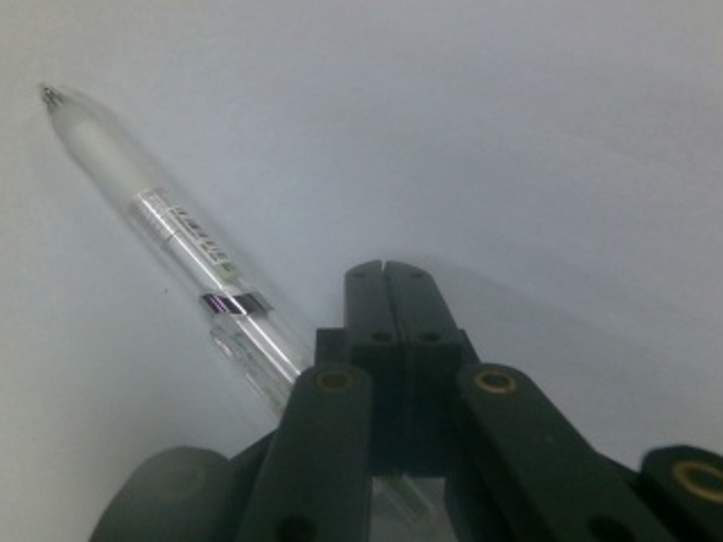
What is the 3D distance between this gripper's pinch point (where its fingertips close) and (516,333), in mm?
32

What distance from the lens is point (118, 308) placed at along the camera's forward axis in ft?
0.39

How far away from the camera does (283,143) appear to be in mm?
132

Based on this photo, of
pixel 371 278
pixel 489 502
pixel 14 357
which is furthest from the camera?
pixel 14 357

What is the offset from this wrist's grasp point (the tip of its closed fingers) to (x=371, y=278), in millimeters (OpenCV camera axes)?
(-2, -5, -20)

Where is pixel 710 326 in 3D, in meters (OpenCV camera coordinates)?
(0.078, 0.012, 0.113)

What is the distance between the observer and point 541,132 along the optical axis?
0.13 m

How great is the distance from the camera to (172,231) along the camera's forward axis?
124 mm

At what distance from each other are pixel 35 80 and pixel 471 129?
0.13 meters

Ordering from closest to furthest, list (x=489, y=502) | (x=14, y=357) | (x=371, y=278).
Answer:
1. (x=489, y=502)
2. (x=371, y=278)
3. (x=14, y=357)

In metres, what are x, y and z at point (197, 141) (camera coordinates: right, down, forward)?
(-0.045, -0.036, 0.133)

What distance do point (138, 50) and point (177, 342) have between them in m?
0.09

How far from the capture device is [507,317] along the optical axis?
11.5 cm

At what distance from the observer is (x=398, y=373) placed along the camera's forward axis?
0.249 feet

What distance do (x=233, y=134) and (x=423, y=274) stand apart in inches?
2.61

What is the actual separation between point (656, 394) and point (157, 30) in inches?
6.52

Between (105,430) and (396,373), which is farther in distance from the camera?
(105,430)

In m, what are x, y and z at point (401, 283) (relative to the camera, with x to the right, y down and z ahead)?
(0.007, 0.002, 0.091)

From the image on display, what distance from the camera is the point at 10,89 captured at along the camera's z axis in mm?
141

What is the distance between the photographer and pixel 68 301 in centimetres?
11.9

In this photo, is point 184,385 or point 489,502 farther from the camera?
point 184,385

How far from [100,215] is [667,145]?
0.15 meters

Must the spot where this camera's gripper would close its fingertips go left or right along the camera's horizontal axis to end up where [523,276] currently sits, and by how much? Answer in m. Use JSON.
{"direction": "right", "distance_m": 0.034}

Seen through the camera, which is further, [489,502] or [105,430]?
[105,430]

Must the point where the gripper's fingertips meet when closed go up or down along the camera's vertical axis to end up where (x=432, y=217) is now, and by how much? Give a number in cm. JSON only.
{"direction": "up", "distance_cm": 2.0}

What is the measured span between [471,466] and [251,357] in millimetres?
61

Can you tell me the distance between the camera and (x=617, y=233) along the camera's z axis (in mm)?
121
